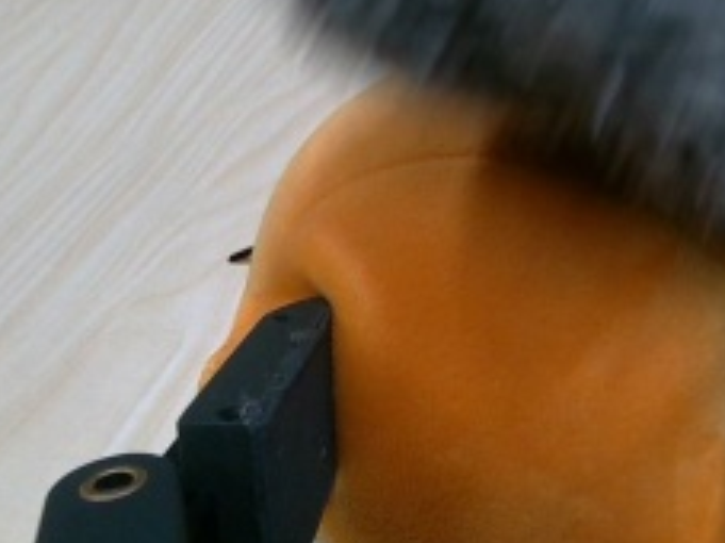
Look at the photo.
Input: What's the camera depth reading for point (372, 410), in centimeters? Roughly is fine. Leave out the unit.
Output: 9
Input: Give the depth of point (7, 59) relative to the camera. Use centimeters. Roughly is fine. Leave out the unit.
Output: 35
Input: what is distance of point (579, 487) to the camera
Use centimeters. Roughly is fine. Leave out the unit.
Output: 8
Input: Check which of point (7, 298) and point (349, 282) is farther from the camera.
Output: point (7, 298)
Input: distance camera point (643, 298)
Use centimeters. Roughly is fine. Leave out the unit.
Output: 8
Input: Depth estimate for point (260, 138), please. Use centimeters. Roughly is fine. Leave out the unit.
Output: 28
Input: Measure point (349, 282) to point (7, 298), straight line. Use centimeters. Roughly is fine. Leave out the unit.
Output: 19
